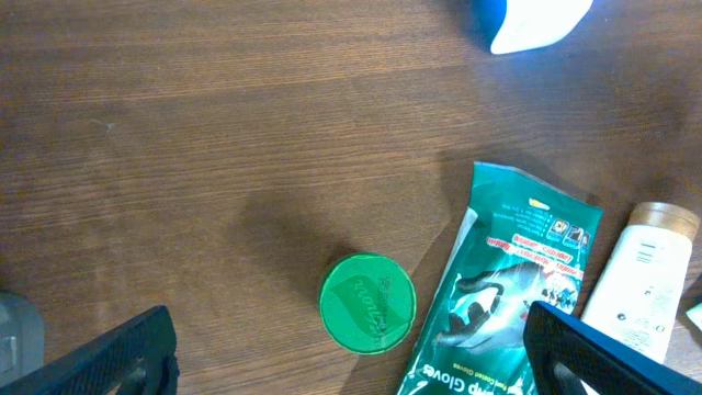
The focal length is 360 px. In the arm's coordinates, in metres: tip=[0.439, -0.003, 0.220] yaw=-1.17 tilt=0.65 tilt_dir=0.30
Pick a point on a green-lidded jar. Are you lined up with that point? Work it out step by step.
Green-lidded jar: at (366, 292)
Where the gripper would land if lowered straight down: (331, 289)
Gap right in the picture ≈ 0.024 m
Gap up in the picture ≈ -0.002 m
Picture right, in the arm's axes = (cos(yaw), sin(yaw)) = (cos(-1.17), sin(-1.17)) = (0.390, -0.921)
Picture up, in the arm's axes = (-sin(yaw), cos(yaw)) = (0.921, 0.390)
Move = gap right × picture right + gap up × picture up = 0.024 × (0.390, -0.921) + (-0.002) × (0.921, 0.390) = (0.008, -0.023) m
New position = tip + move = (0.439, -0.003) + (0.008, -0.023) = (0.447, -0.026) m
Length of the move = √(0.008² + (-0.023)²) = 0.024 m
Lined up (within 0.02 m)? 0.024 ≥ 0.02, so no
